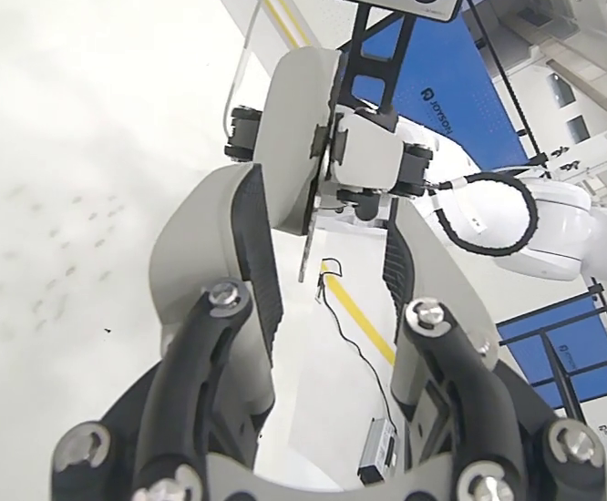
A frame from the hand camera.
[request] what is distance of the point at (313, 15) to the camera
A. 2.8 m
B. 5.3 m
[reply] A. 2.8 m
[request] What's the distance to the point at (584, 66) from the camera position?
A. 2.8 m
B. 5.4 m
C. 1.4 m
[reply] B. 5.4 m
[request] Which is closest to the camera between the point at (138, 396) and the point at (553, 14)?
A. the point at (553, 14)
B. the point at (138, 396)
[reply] B. the point at (138, 396)
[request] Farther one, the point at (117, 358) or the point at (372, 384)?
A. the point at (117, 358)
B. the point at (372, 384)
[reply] B. the point at (372, 384)
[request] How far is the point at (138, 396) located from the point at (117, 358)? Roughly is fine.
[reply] 0.2 m
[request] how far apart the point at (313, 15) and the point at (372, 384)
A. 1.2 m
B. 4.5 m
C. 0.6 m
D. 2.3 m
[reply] D. 2.3 m
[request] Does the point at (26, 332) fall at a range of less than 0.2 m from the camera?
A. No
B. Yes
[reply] A. No
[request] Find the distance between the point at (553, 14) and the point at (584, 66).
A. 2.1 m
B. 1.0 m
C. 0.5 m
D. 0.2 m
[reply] B. 1.0 m
